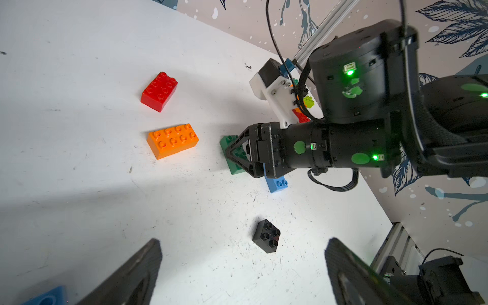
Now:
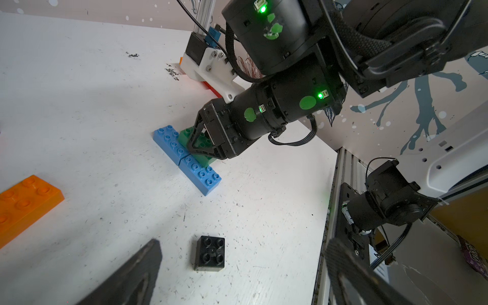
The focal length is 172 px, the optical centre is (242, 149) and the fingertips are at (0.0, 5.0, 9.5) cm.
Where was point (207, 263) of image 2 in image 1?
[266, 240]
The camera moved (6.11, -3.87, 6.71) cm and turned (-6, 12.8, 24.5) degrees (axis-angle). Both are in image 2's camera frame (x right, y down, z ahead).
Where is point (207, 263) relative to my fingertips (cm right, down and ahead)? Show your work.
Match in image 1: (266, 240)
Lens distortion: small
Corrected for the turn = (266, 240) rotated by (6, -12.8, -24.5) degrees = (258, 208)
Disparity in y = 208 − 263 = -55 px
Pixels from centre = 208 − 149 = 59 px
Depth = (focal length × move down − pixels from centre × move ahead) / disparity = (172 × (-3.87) − 59 × 6.71) / (-55) = (-665.64 − 395.89) / (-55) = -1061.53 / (-55) = 19.3 cm
Right of the camera ≈ -4.0 cm
Down from the camera ≈ 12.1 cm
From the fingertips = (right, down, depth) − fingertips = (-4.0, 12.1, 19.3) − (0.0, 5.0, 9.5) = (-4.0, 7.1, 9.8) cm
Between the fingers? no
